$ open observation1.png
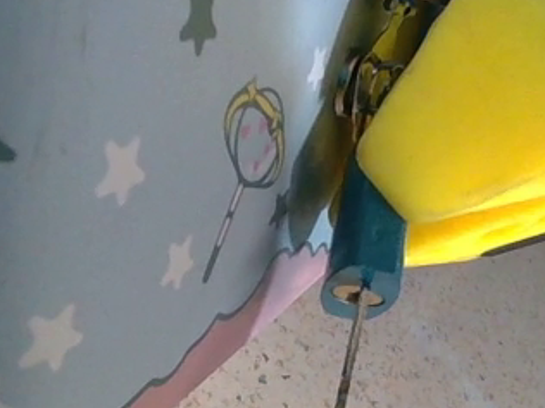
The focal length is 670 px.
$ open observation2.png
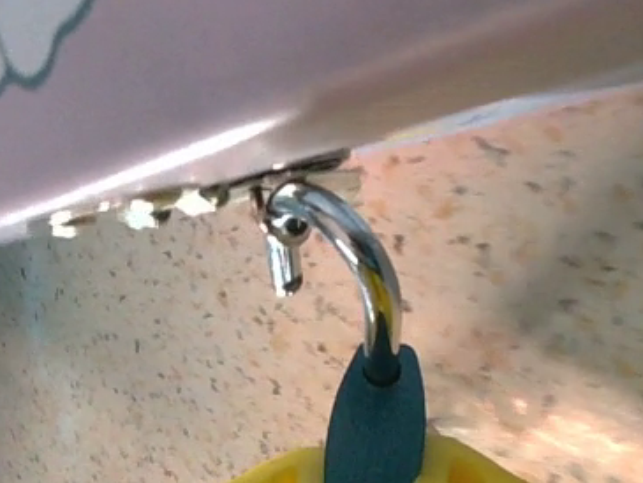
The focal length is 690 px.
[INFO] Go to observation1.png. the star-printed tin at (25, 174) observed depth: 6 cm.
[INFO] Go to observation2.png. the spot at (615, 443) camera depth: 10 cm.
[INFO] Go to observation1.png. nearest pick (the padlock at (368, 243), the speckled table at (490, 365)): The padlock.
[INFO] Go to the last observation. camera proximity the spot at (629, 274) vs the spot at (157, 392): The spot at (629, 274).
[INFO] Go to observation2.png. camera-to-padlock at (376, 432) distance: 8 cm.
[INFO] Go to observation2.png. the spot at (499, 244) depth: 11 cm.
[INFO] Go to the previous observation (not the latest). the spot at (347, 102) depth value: 10 cm.
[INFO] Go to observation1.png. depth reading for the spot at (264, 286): 11 cm.
